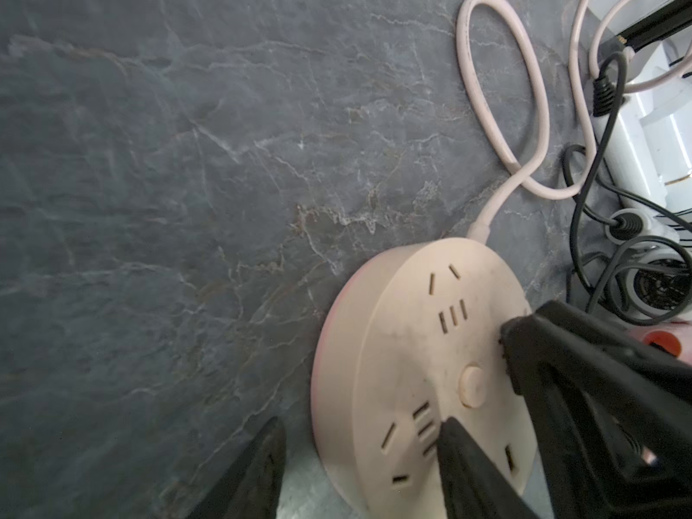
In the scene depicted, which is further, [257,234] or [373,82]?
[373,82]

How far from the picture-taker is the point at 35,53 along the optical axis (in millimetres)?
79

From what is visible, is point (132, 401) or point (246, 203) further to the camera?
point (246, 203)

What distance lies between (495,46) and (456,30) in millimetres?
45

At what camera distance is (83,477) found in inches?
2.95

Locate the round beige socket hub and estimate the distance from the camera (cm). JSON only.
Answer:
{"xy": [414, 341], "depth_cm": 9.5}

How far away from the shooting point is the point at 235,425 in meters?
0.09

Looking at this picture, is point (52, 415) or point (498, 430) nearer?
point (52, 415)

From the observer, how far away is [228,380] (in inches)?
3.66

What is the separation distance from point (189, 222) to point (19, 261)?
0.04 m

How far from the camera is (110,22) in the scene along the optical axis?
8.7cm

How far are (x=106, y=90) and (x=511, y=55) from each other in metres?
0.25

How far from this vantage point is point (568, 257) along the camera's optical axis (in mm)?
226

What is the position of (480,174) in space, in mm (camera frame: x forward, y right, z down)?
(174, 83, -49)

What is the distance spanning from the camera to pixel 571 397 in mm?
98

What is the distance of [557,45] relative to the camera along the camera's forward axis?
0.26m

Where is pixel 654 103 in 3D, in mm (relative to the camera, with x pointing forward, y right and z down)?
(266, 301, -143)

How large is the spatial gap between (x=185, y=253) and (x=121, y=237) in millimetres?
16
